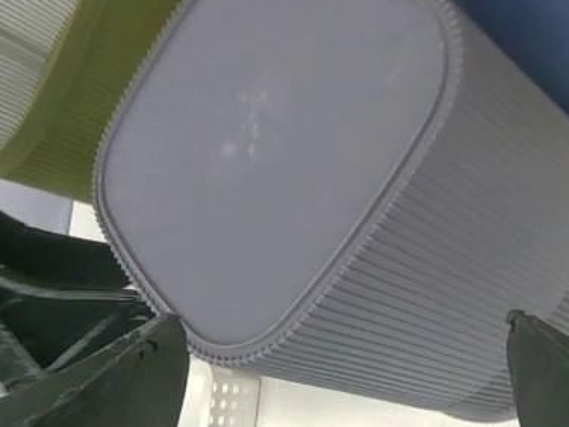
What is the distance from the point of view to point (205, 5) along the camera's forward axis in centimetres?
32.8

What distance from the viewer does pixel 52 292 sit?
0.331 m

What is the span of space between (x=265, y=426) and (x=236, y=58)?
1.403 ft

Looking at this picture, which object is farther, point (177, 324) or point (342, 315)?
point (342, 315)

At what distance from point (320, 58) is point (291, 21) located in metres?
0.025

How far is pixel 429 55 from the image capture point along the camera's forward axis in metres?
0.260

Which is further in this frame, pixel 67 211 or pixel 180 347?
pixel 67 211

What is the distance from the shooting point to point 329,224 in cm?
26.9

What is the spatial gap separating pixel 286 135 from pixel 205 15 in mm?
82

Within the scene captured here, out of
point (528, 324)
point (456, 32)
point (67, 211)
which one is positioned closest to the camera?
point (528, 324)

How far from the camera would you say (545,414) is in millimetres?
117

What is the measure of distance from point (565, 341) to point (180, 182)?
0.225 meters

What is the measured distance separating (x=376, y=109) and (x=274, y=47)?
6.2cm

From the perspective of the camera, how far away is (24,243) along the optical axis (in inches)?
16.42

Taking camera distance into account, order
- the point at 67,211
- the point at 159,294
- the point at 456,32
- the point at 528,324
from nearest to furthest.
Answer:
the point at 528,324 → the point at 456,32 → the point at 159,294 → the point at 67,211

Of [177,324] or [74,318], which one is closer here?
[177,324]

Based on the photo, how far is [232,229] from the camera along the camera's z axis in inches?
11.59

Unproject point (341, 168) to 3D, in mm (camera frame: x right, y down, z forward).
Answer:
(25, -19, 271)

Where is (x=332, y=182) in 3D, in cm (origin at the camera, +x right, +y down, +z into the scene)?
(2.1, -1.3, 27.2)

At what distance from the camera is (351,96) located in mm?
276

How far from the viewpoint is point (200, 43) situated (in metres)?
0.324

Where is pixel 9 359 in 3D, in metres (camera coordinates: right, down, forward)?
(-0.132, 0.071, 0.329)

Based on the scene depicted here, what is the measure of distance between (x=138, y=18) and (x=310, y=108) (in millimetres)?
287
